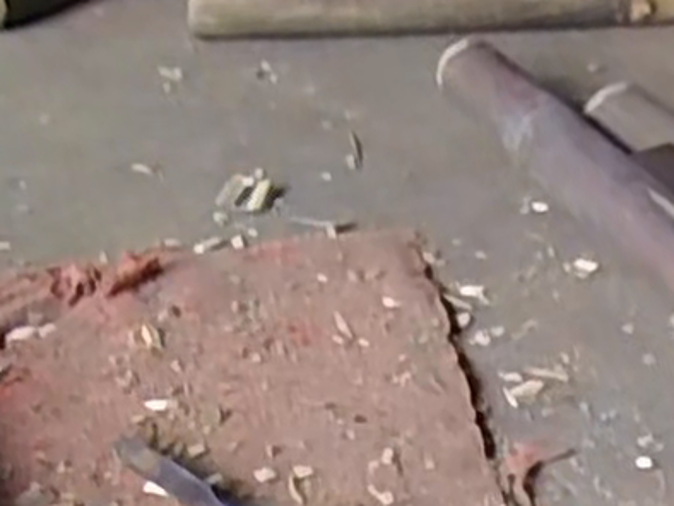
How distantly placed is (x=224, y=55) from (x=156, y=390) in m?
0.530

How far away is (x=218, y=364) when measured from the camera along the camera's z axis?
0.756m

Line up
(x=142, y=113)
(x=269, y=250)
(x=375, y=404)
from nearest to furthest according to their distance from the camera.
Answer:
(x=375, y=404)
(x=269, y=250)
(x=142, y=113)

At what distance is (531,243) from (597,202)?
5.4cm

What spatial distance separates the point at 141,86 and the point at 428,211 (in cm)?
38.5

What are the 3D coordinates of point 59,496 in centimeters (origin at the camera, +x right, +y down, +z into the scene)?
(-15.4, 13.5, 65.6)

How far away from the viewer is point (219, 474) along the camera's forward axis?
2.178 ft

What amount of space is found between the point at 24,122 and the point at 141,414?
1.552 ft

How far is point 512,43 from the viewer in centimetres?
111.6

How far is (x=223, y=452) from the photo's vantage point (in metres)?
0.687

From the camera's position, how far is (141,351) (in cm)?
76.7

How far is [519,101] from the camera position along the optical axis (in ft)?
3.110

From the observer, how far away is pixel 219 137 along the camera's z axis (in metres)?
1.041

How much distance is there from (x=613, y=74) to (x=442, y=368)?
44.0 centimetres

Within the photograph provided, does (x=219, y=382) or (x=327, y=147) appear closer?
(x=219, y=382)

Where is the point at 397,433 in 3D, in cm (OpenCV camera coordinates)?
(3.5, 10.4, 69.5)

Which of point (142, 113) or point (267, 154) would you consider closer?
point (267, 154)

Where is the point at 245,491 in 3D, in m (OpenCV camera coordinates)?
(-0.050, 0.132, 0.659)

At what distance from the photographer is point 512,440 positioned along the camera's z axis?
0.700 m

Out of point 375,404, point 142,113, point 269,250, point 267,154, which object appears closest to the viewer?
point 375,404

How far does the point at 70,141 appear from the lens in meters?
1.066

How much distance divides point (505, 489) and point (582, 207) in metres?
0.261

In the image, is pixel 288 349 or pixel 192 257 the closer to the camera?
pixel 288 349
